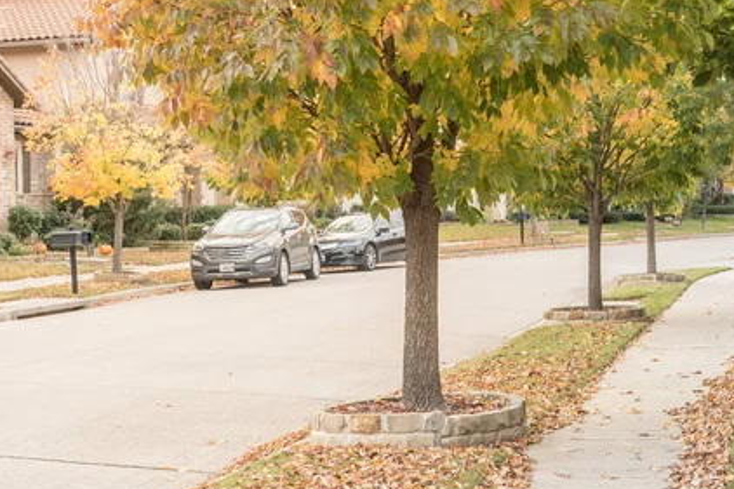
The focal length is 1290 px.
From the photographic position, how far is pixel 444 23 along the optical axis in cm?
800

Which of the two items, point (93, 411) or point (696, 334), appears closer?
point (93, 411)

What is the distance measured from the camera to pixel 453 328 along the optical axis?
19.0 m

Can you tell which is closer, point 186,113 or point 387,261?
point 186,113

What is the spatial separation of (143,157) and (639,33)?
20033 millimetres

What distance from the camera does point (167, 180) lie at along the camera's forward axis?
28.9 meters

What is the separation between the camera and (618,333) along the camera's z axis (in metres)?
16.6

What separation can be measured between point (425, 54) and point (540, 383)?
4905mm

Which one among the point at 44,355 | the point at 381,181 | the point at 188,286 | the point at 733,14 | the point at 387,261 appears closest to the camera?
the point at 381,181

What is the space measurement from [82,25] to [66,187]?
18.9 meters

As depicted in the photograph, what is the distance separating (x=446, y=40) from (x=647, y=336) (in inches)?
384

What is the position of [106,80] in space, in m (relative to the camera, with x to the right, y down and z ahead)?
(-7.54, -4.75, 37.91)

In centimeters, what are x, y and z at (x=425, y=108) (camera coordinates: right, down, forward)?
(39, -92, 871)

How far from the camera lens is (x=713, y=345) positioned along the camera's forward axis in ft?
50.4

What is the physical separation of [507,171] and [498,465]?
2043 mm

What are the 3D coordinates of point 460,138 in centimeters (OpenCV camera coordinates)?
(71, -81, 987)

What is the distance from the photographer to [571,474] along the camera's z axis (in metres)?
8.56

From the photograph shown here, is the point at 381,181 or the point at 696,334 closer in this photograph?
the point at 381,181

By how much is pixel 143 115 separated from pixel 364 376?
25.3m

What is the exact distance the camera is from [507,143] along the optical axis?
9294mm

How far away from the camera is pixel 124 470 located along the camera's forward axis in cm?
943

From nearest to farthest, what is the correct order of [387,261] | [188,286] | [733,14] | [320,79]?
[320,79], [733,14], [188,286], [387,261]

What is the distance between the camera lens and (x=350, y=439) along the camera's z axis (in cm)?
941
